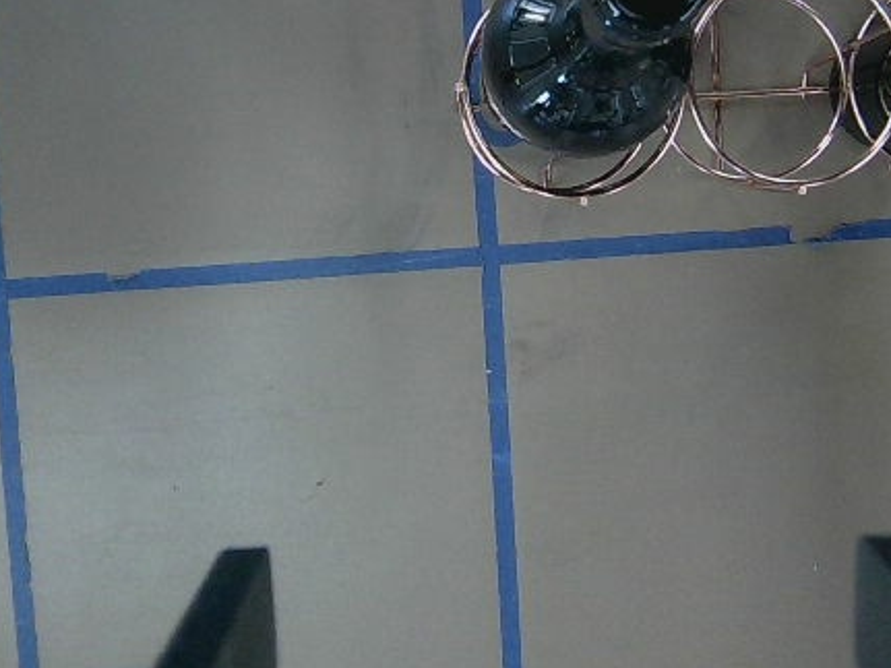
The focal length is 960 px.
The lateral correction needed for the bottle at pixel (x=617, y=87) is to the right.
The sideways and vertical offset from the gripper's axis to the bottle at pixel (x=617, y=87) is 2.9cm to the right and 8.4cm up.
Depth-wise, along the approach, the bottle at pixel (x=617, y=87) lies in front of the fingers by 15.4cm.
